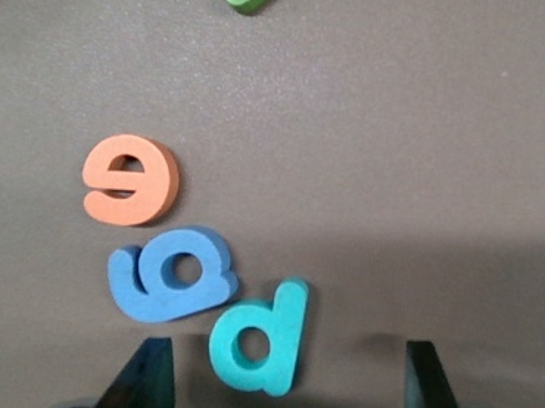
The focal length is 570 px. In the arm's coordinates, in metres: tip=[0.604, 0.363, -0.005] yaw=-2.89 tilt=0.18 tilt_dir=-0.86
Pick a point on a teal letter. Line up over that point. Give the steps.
Teal letter: pixel (279, 318)
Spot straight below the gripper: (293, 367)
Offset right in the picture ≈ -0.002 m
Offset up in the picture ≈ 0.016 m
Picture right, in the arm's axes = (cos(yaw), sin(yaw)) = (cos(-2.89), sin(-2.89)) = (-0.969, -0.249)
Picture up, in the arm's axes = (-sin(yaw), cos(yaw)) = (0.249, -0.969)
Move = offset right * picture right + offset up * picture up = -0.002 * (-0.969, -0.249) + 0.016 * (0.249, -0.969) = (0.006, -0.015) m
Target = tip + move = (0.604, 0.363) + (0.006, -0.015) = (0.610, 0.348) m
Distance to move = sqrt(0.006^2 + (-0.015)^2) = 0.016 m
Lined up already (within 0.02 m)? 0.016 < 0.02, so yes
